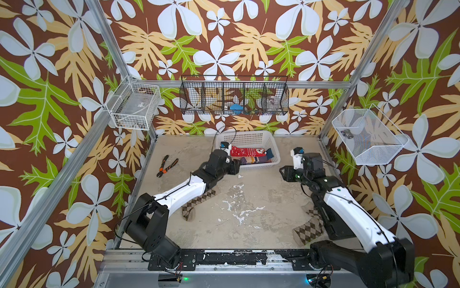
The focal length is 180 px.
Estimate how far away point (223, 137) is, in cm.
109.1
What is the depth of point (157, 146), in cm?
119.3
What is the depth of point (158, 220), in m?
0.435
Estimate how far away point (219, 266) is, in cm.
74.6
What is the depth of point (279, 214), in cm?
89.0
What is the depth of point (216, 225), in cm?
85.4
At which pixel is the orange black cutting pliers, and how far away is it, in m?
(161, 171), 1.034 m
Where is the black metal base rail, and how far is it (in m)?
(189, 261), 0.752 m
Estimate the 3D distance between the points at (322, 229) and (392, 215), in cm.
27.2
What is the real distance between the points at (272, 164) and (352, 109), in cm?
51.8
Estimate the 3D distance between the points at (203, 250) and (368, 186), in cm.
84.0
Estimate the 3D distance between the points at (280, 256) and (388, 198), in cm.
51.8
